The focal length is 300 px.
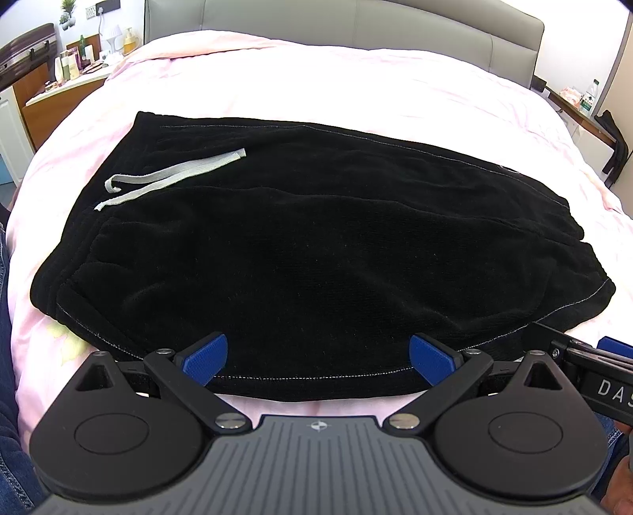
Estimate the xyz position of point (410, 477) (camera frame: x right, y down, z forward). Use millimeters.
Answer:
(18, 41, 42)

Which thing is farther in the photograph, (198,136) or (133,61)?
(133,61)

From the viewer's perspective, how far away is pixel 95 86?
0.84m

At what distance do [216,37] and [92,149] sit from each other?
2.051 ft

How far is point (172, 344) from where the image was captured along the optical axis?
0.751 ft

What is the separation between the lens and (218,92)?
1.843ft

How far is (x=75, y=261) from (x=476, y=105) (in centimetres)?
104.8

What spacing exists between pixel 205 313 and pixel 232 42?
91.5 cm

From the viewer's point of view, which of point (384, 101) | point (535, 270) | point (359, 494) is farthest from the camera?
point (384, 101)

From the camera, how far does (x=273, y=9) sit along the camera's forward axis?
2.839ft

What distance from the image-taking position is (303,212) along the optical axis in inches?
12.98

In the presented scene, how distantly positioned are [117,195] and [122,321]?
200mm

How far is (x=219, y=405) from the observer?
0.218 ft

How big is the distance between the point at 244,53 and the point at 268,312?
2.789 feet

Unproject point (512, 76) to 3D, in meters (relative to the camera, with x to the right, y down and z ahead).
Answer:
(0.959, -0.900, 0.989)

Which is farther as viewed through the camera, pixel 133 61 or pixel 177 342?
pixel 133 61

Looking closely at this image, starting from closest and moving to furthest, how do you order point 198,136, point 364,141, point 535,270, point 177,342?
point 177,342 → point 535,270 → point 198,136 → point 364,141

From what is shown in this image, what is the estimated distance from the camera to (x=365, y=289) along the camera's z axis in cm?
29.0

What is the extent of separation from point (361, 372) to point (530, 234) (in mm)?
364

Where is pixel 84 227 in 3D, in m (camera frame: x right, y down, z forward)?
(-0.277, -0.039, 0.270)

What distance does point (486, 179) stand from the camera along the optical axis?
49.1cm

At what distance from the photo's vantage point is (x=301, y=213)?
0.33 metres
